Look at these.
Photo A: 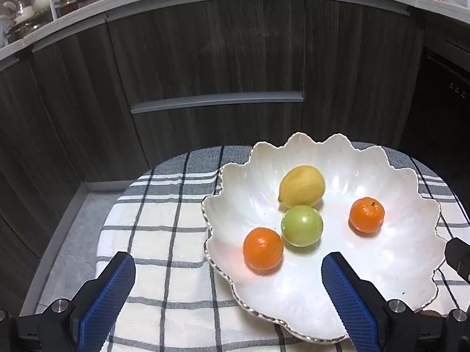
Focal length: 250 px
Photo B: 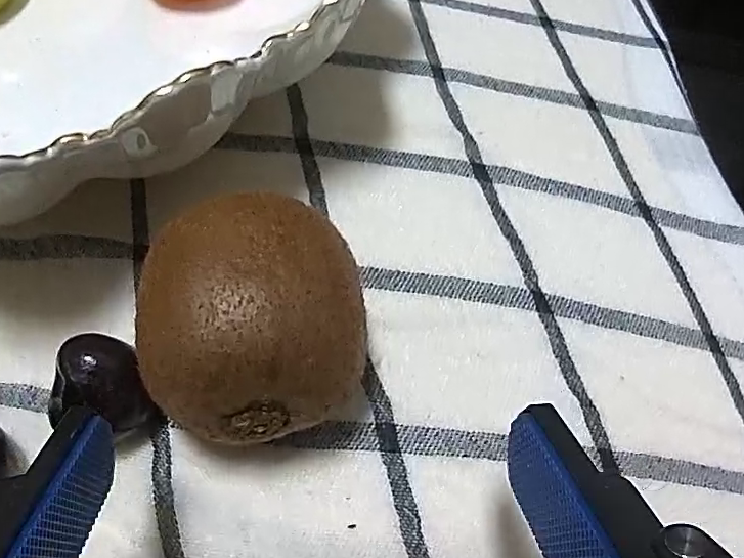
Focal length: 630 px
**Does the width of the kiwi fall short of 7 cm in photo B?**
Yes.

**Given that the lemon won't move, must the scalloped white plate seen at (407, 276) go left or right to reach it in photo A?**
left

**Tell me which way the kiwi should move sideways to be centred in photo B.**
right

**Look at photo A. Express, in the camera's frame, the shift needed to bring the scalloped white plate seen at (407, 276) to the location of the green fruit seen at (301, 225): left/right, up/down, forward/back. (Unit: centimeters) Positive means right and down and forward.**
-12.2, -5.9, +4.3

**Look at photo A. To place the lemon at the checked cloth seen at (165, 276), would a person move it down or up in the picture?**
down

